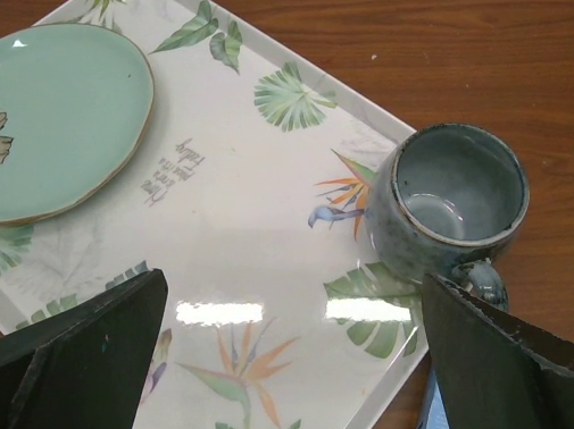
depth at the plate @ column 48, row 118: 15 in
point column 89, row 117 depth (from camera): 15 in
closer to viewer point column 60, row 151 vs the mug @ column 451, row 202: The mug @ column 451, row 202
camera depth of the tray @ column 241, row 220: 13 in
point column 101, row 112 camera distance: 15 in
